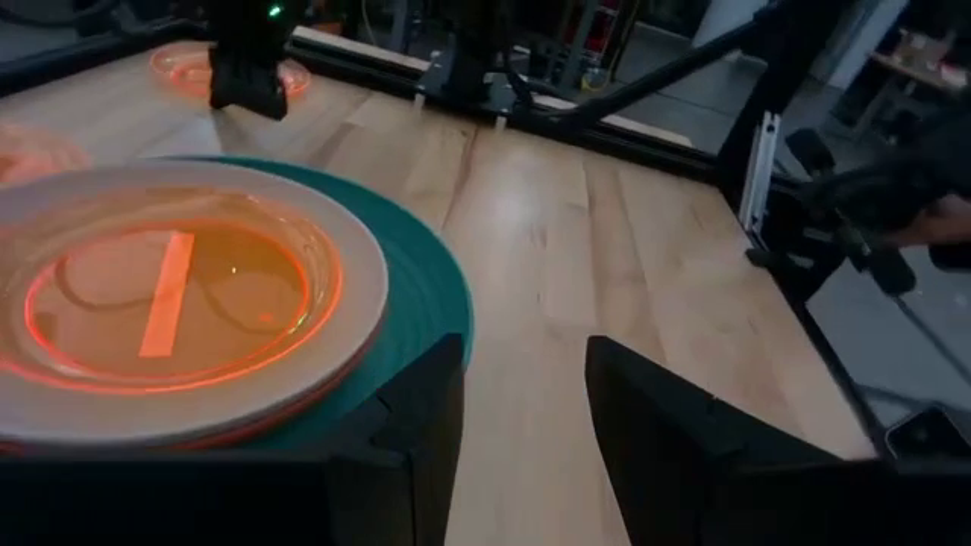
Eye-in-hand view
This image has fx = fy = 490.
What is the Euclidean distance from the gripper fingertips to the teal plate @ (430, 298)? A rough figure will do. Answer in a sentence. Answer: The teal plate @ (430, 298) lies roughly 190 millimeters from the fingertips.
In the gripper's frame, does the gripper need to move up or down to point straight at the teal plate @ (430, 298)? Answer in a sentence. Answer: For pointing at the teal plate @ (430, 298), the required vertical shift in the tool frame is down.
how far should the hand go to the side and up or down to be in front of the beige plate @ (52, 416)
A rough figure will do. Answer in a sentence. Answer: For the TCP to aim directly at the beige plate @ (52, 416), the required in-plane correction is 149 millimeters to the left and 39 millimeters down.
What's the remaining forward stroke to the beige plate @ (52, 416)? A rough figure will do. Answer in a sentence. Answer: Along the gripper's pointing direction, the beige plate @ (52, 416) lies ahead of the fingertips by 33 millimeters.
